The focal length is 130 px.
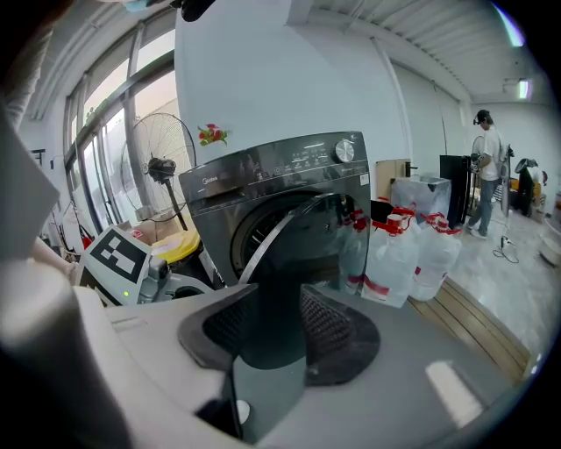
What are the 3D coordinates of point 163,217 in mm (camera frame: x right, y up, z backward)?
(-1094, 34, -1018)

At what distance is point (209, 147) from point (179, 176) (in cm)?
13.3

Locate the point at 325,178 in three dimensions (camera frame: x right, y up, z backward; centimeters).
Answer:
(13.3, 12.4, -36.0)

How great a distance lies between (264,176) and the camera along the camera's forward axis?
1.123 feet

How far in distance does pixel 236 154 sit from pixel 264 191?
0.125 meters

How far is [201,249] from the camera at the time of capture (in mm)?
668

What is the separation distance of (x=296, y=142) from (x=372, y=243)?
0.452 metres

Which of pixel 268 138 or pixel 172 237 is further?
pixel 268 138

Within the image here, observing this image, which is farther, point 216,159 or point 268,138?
point 268,138

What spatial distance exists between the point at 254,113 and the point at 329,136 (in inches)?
35.32

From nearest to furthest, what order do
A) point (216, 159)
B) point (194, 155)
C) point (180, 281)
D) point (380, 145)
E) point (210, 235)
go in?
point (180, 281), point (216, 159), point (210, 235), point (194, 155), point (380, 145)

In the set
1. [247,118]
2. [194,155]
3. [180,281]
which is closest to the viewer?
[180,281]

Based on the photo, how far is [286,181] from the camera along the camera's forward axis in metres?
0.350

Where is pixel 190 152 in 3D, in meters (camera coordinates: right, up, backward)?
(-0.540, 0.423, -0.666)

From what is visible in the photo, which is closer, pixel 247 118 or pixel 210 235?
pixel 210 235

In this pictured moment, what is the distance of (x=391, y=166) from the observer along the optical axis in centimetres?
109.2

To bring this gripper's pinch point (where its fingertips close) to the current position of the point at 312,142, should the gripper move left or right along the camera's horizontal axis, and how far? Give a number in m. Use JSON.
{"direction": "right", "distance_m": 0.098}

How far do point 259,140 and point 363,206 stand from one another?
0.921 metres

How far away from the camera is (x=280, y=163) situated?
0.334 meters

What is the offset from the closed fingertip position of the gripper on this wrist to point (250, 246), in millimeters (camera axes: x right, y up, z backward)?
(-88, -30, -316)

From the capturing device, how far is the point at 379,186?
115.8cm

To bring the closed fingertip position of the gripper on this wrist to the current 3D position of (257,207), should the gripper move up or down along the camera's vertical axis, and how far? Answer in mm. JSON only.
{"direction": "up", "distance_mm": 93}

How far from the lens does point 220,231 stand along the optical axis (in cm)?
39.1

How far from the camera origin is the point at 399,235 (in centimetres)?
40.2

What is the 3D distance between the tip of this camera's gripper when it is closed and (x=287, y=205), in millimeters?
289

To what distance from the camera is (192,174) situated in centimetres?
32.9

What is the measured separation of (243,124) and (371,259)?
1.218 meters
